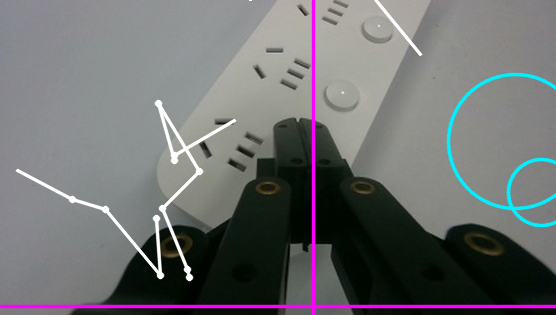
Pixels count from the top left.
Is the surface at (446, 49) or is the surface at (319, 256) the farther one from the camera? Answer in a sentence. My answer is the surface at (446, 49).
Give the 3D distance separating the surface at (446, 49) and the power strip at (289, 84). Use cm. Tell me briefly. Just about 11.4 cm.
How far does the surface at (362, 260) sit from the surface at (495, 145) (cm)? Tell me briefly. Roughly 13.2 cm.
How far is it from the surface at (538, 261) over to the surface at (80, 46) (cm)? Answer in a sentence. It comes to 22.4 cm.
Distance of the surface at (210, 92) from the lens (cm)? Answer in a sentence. I'd estimate 12.5 cm.
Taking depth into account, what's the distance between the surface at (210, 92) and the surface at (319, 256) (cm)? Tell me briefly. Estimated: 8.8 cm.
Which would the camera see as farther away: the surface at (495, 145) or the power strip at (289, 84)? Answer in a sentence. The surface at (495, 145) is the farther one.
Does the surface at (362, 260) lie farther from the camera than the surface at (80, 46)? no
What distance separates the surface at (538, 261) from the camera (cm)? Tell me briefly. Approximately 5.6 cm.
